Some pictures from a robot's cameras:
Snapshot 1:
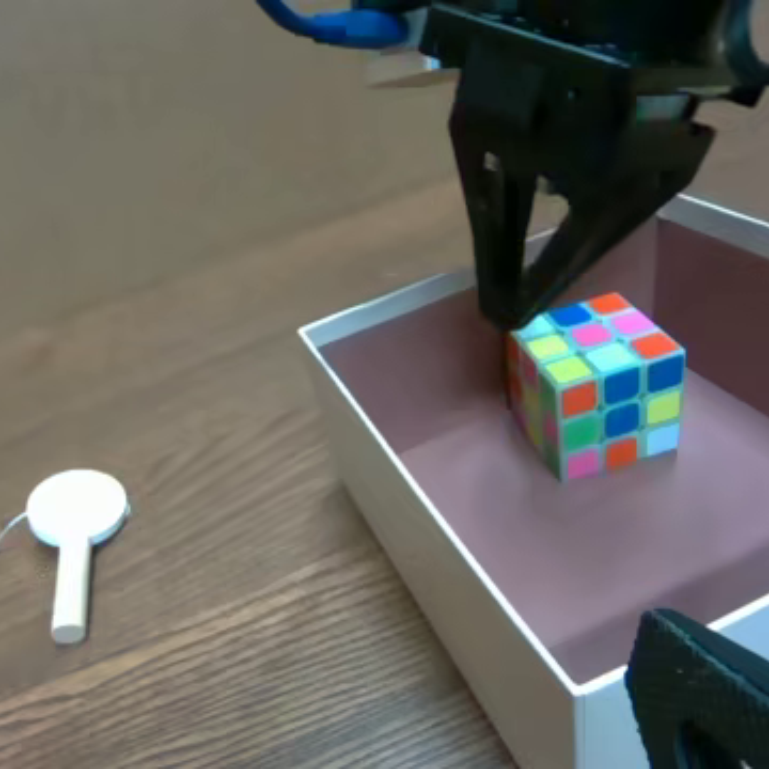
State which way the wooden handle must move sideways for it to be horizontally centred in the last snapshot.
right
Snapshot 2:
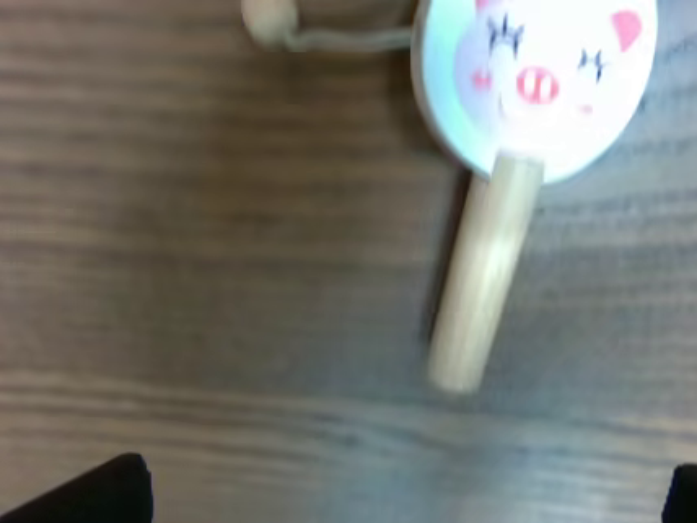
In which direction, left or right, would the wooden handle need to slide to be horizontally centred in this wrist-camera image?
left
